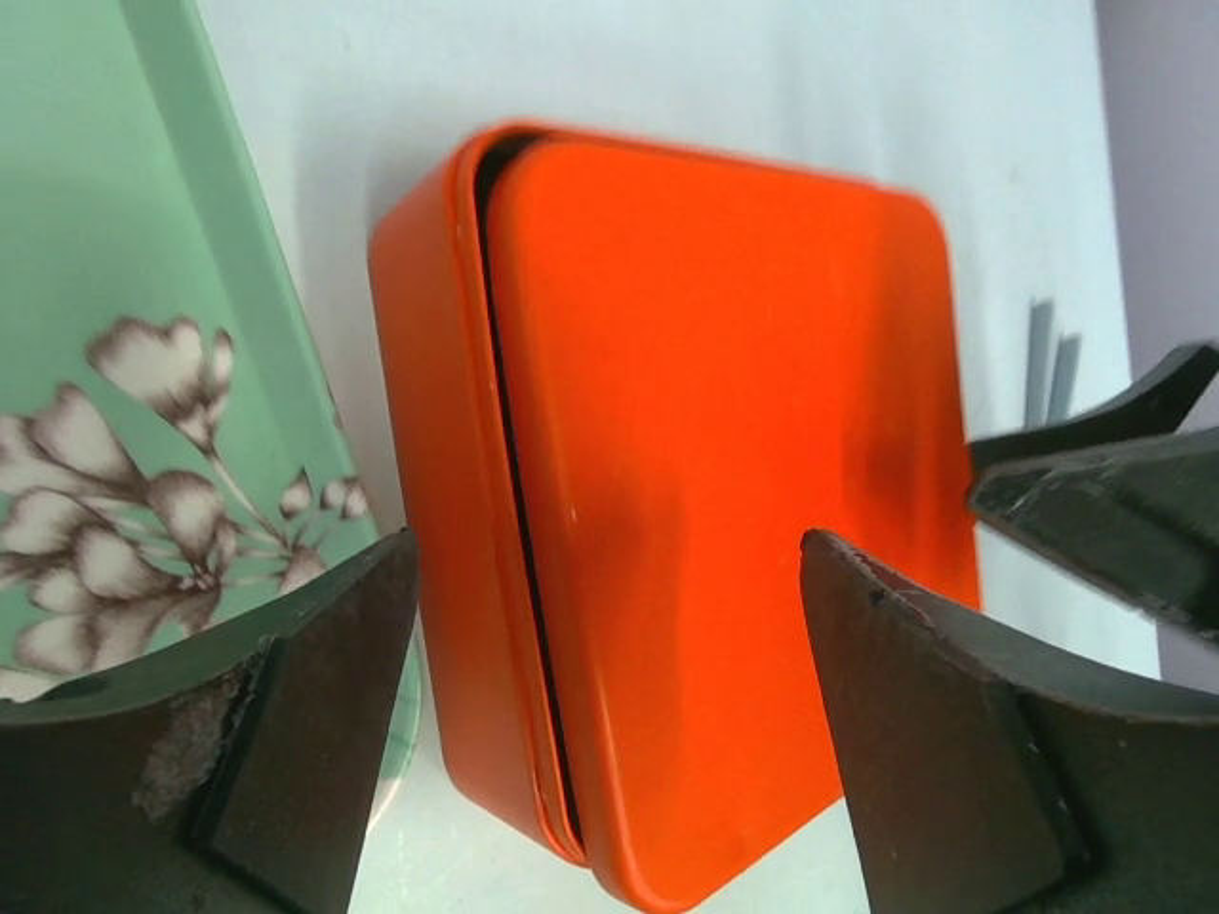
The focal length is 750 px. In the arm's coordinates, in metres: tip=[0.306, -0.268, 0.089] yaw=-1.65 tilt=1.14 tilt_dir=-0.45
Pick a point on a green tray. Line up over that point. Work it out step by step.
Green tray: pixel (179, 486)
Where the gripper would land: (556, 552)
Error right in the picture ≈ -0.066 m
Error up in the picture ≈ 0.016 m
Picture right, in the arm's axes = (cos(yaw), sin(yaw)) = (cos(-1.65), sin(-1.65)) = (-0.079, -0.997)
Picture up, in the arm's axes = (-sin(yaw), cos(yaw)) = (0.997, -0.079)
Move = error right · picture right + error up · picture up = -0.066 · (-0.079, -0.997) + 0.016 · (0.997, -0.079) = (0.021, 0.065) m
Target = tip + move = (0.306, -0.268) + (0.021, 0.065) = (0.327, -0.203) m
Distance to move = √(0.021² + 0.065²) = 0.068 m
Lined up to begin with (within 0.02 m)? 0.068 ≥ 0.02, so no
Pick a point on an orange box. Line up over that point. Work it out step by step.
Orange box: pixel (671, 360)
Where the gripper would land: (556, 552)
Error right in the picture ≈ 0.032 m
Error up in the picture ≈ 0.047 m
Picture right, in the arm's axes = (cos(yaw), sin(yaw)) = (cos(-1.65), sin(-1.65)) = (-0.079, -0.997)
Picture up, in the arm's axes = (-sin(yaw), cos(yaw)) = (0.997, -0.079)
Move = error right · picture right + error up · picture up = 0.032 · (-0.079, -0.997) + 0.047 · (0.997, -0.079) = (0.044, -0.036) m
Target = tip + move = (0.306, -0.268) + (0.044, -0.036) = (0.350, -0.304) m
Distance to move = √(0.044² + (-0.036)²) = 0.057 m
Lined up to begin with (within 0.02 m)? 0.057 ≥ 0.02, so no
